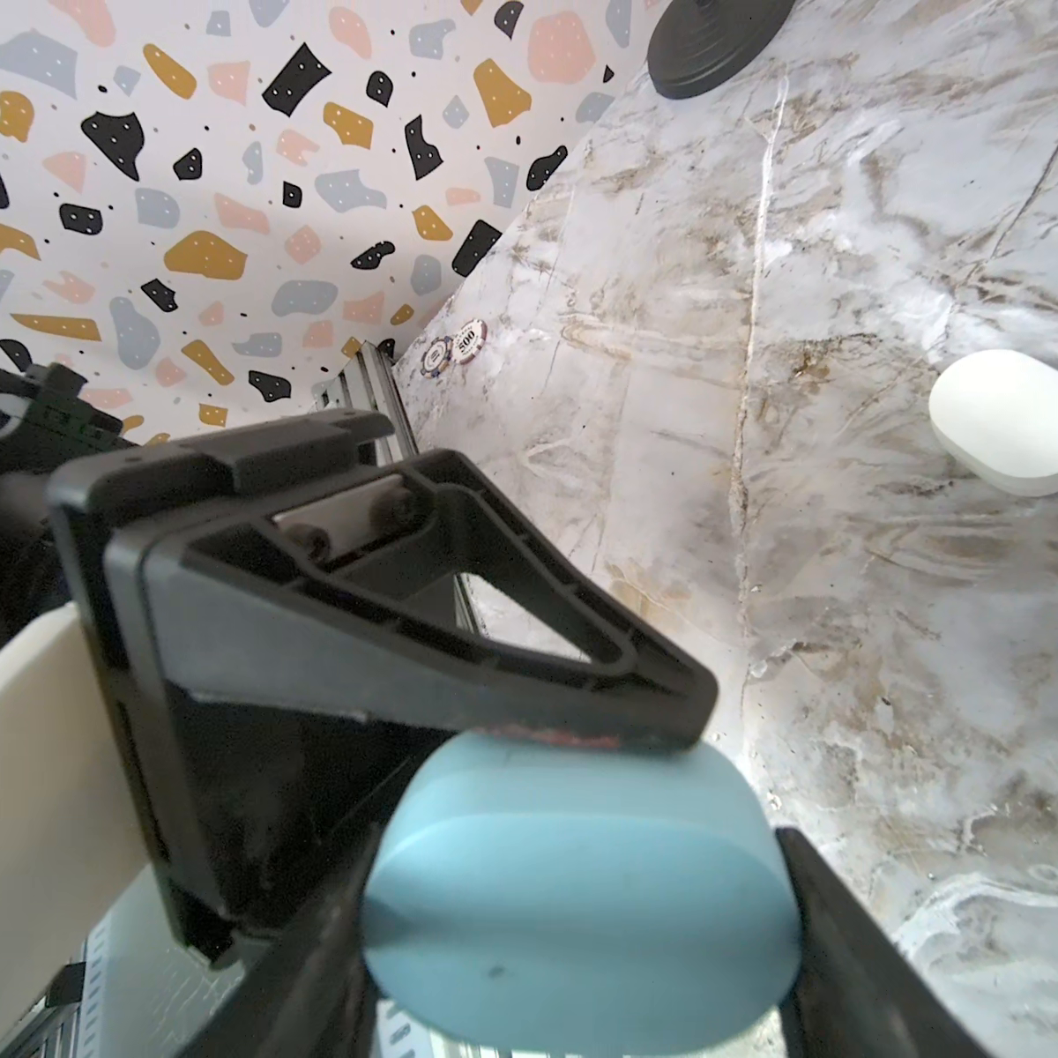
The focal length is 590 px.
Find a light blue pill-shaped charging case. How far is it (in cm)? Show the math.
Location: (571, 880)
Edges: (366, 890), (797, 904)
Apparent size = √((797 − 366)² + (904 − 890)²) = 431 px
Real size ≈ 5.5 cm
Depth = focal length × real size ÷ apparent size = 590 × 5.5 ÷ 431 = 7.5 cm
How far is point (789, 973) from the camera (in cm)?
7.6
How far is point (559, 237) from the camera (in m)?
0.481
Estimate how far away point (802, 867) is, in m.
0.083
